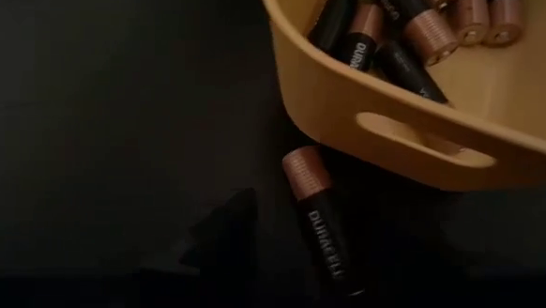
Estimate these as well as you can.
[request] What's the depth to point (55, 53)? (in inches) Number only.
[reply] 4.9
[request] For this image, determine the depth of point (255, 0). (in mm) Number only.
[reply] 140
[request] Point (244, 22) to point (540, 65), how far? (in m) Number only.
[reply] 0.120
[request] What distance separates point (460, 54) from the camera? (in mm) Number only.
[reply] 130
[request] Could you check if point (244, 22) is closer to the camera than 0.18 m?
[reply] Yes.
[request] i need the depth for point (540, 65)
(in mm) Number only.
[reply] 113
